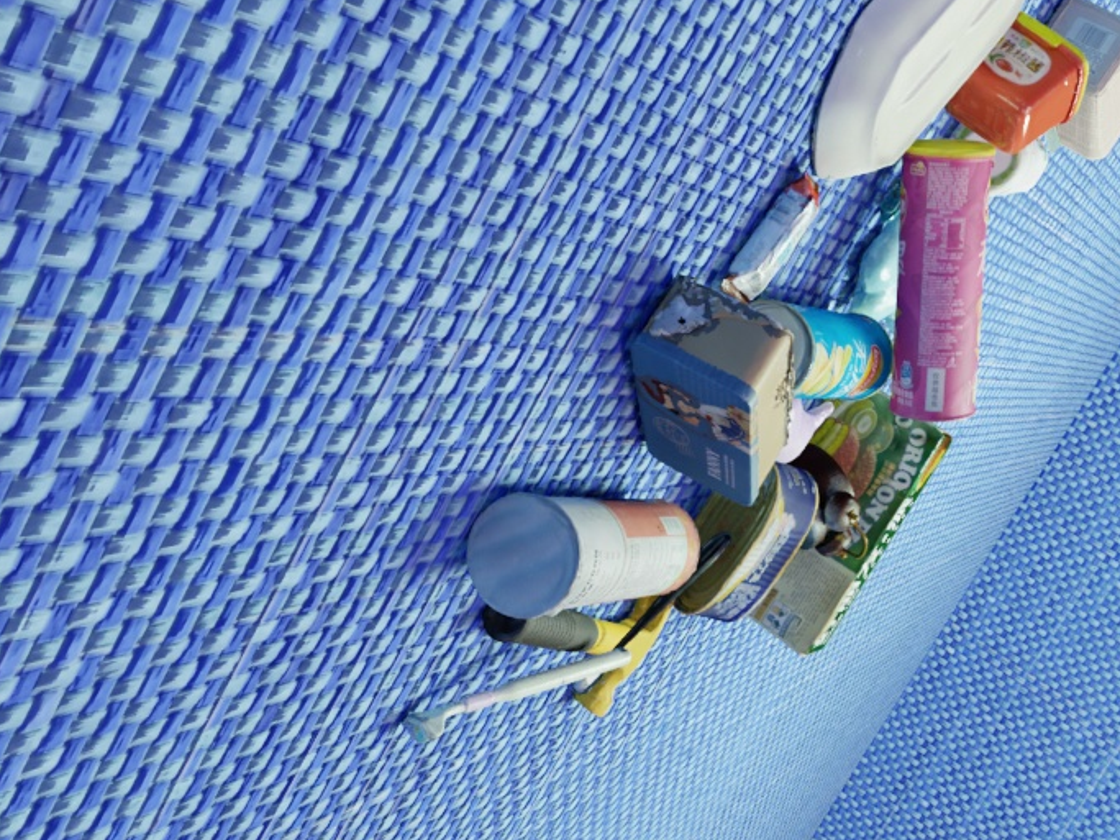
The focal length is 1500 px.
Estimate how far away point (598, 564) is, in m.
0.916
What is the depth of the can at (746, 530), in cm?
119.8
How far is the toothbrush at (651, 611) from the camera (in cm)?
111.7
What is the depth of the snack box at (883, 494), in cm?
136.9
